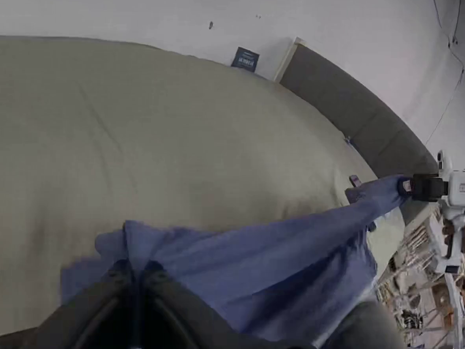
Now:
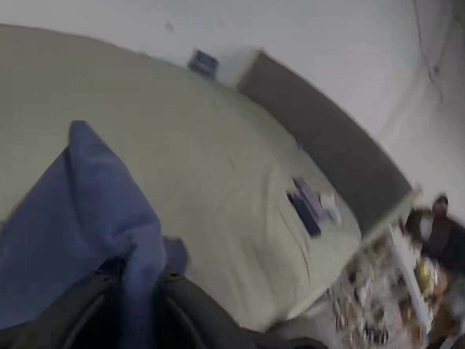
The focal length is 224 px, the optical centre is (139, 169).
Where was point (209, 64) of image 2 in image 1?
[251, 60]
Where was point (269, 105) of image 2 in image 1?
[314, 99]
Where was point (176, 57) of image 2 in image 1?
[221, 55]
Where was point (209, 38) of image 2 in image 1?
[248, 33]
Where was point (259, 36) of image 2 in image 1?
[293, 27]
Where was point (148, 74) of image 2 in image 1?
[209, 81]
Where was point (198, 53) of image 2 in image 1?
[239, 49]
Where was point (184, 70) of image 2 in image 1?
[229, 69]
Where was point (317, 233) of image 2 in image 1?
[373, 225]
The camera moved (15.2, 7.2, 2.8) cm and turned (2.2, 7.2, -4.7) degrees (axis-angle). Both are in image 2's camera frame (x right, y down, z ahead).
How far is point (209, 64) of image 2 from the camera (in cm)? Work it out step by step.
In image 1: (251, 60)
Lens distortion: too large to triangulate
Depth ~ 122.8 cm
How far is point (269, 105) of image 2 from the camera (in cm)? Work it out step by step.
In image 1: (314, 99)
Lens distortion: too large to triangulate
Depth ~ 102.9 cm
